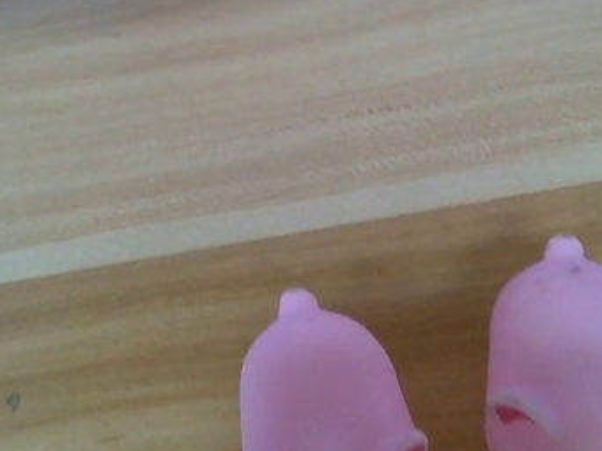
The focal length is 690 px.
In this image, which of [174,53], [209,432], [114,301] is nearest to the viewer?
[209,432]

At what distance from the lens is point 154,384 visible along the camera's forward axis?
150 mm

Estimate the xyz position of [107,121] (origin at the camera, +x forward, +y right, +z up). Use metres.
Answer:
(0.197, -0.054, 0.029)

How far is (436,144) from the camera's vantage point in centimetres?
17.1

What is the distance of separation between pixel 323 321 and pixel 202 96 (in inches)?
3.72

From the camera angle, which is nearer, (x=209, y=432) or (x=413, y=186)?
(x=209, y=432)

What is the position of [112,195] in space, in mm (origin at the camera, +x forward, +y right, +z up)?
(181, -48, 8)

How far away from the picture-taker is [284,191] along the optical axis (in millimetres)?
172

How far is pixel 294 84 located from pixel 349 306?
71 millimetres

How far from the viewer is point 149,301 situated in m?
0.161

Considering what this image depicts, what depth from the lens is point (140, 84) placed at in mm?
203

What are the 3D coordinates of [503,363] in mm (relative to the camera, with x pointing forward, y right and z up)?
(117, 35, -24)

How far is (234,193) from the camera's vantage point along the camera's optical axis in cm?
17.4

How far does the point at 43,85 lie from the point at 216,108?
0.186 feet

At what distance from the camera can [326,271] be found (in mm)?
157

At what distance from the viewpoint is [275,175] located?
0.175 metres

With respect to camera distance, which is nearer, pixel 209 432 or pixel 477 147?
pixel 209 432

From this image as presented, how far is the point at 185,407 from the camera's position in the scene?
0.477 feet

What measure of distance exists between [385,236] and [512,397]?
58 millimetres

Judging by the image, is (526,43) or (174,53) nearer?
(526,43)

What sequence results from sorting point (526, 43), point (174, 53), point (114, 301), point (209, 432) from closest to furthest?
point (209, 432) < point (114, 301) < point (526, 43) < point (174, 53)

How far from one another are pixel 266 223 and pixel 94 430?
2.33 inches

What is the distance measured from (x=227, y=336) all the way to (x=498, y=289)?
60mm
